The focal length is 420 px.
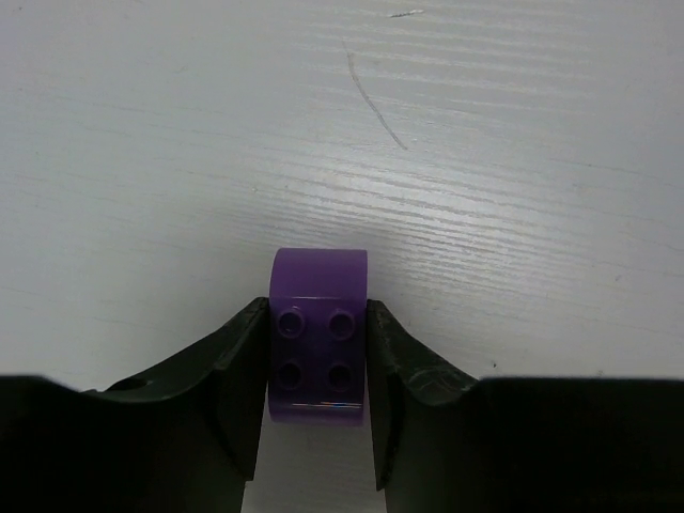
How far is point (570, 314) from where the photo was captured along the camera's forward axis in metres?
0.15

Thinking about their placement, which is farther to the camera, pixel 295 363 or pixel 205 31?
pixel 205 31

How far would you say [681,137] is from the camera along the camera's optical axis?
143 millimetres

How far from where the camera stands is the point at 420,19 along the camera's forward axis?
148 millimetres

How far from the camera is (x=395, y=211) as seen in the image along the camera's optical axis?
0.15m

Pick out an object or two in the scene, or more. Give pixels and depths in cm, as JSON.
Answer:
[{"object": "purple brick", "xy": [319, 283], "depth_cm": 13.2}]

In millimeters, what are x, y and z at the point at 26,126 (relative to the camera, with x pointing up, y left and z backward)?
(51, 118, -159)

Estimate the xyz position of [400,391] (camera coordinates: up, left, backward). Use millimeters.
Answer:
(-22, -11, -71)

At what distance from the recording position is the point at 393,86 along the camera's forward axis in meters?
0.15

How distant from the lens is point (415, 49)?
148 mm

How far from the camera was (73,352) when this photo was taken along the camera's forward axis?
0.16 meters

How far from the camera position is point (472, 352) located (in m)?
0.15

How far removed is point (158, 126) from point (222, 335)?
93mm

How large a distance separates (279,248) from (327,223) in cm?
2.0

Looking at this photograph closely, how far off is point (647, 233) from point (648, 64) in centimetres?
5.8

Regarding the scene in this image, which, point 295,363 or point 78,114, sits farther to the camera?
point 78,114

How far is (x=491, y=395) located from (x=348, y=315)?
9.2 cm
